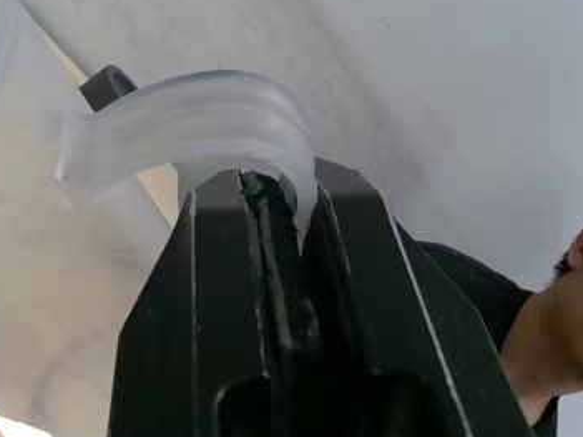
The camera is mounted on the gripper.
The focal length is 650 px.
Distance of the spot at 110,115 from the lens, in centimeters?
I'd say 8.5 cm.

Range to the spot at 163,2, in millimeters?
727 mm or so.

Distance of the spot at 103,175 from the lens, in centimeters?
Maybe 8.5 cm.

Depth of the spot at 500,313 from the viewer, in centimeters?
The depth is 90.6 cm.

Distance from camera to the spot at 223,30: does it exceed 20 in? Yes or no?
yes

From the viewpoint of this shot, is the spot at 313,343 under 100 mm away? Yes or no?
yes

